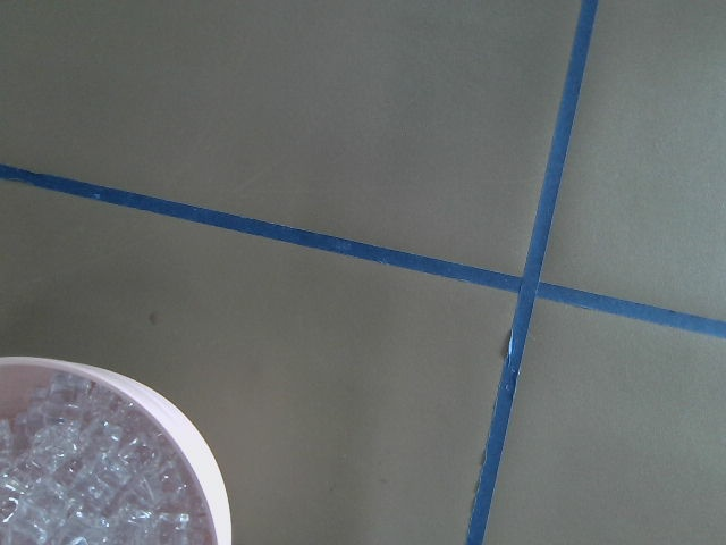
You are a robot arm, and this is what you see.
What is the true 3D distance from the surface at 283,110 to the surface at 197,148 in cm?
6.2 centimeters.
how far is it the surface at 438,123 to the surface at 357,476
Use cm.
23.3 centimeters.
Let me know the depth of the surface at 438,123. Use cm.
34.3 centimeters.
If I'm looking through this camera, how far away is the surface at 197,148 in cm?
35.0 centimeters.
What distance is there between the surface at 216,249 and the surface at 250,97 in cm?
10.4 centimeters.
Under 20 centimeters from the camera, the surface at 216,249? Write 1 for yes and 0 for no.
0
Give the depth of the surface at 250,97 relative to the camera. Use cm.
35.0 centimeters.
